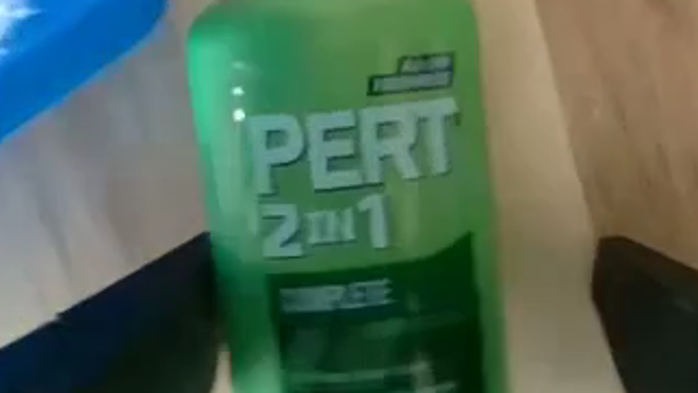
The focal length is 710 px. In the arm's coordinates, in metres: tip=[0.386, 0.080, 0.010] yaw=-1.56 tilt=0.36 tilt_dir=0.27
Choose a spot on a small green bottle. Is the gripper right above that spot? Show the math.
Small green bottle: pixel (350, 239)
Where the gripper would land: (418, 280)
Error right in the image ~ -0.008 m
Error up in the image ~ 0.009 m
Image right, in the arm's axes = (cos(yaw), sin(yaw)) = (cos(-1.56), sin(-1.56)) = (0.011, -1.000)
Image up, in the arm's axes = (-sin(yaw), cos(yaw)) = (1.000, 0.011)
Move = error right * image right + error up * image up = -0.008 * (0.011, -1.000) + 0.009 * (1.000, 0.011) = (0.009, 0.008) m
Goal = tip + move = (0.386, 0.080) + (0.009, 0.008) = (0.395, 0.088) m
Distance to move = sqrt(0.009**2 + 0.008**2) = 0.012 m
Lined up (within 0.02 m)? 0.012 < 0.02, so yes
